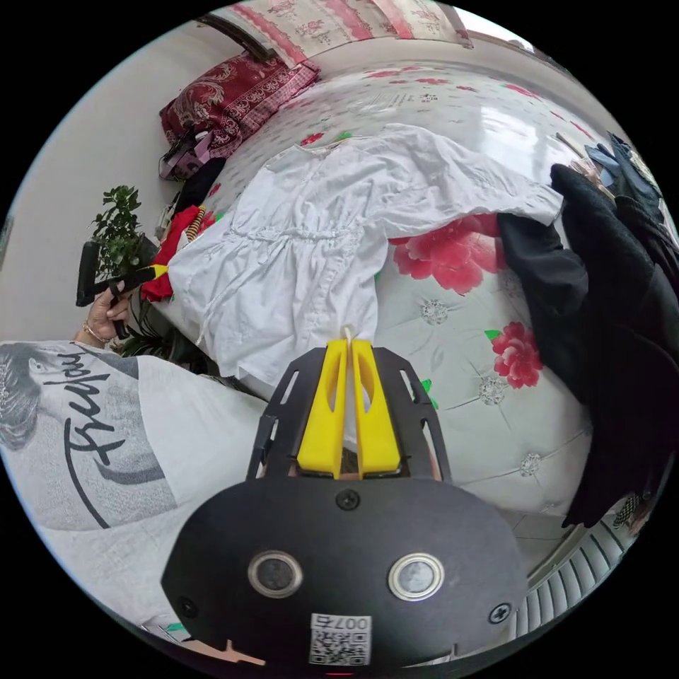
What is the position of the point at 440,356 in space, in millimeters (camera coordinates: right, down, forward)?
(135, 15, 250)

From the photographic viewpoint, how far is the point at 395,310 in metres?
0.28

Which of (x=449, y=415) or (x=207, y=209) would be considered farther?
(x=207, y=209)

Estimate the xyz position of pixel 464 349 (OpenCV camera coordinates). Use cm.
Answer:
(16.7, 0.4, 23.8)

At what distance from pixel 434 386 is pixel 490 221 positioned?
290 mm

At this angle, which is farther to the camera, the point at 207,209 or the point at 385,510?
the point at 207,209

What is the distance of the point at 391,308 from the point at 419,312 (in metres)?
0.04

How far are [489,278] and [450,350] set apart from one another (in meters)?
0.13

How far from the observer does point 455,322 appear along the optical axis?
24.8 cm

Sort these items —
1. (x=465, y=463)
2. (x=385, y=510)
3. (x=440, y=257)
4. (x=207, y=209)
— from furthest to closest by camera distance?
(x=207, y=209), (x=440, y=257), (x=465, y=463), (x=385, y=510)

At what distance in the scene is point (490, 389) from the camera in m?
0.21

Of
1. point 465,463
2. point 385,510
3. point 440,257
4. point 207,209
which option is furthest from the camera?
point 207,209

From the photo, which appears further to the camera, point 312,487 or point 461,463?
point 461,463

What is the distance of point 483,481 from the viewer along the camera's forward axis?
0.640 ft

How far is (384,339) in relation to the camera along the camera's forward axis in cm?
28.5

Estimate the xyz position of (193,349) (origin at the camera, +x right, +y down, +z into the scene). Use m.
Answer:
(-1.134, 0.029, 1.283)

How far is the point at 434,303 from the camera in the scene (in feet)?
0.86

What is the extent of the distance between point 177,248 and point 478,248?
912 millimetres

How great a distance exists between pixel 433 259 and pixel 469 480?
328mm

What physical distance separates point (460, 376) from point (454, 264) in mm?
165

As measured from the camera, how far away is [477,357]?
22.9 centimetres

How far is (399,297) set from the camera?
285 millimetres

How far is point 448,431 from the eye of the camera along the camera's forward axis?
226mm
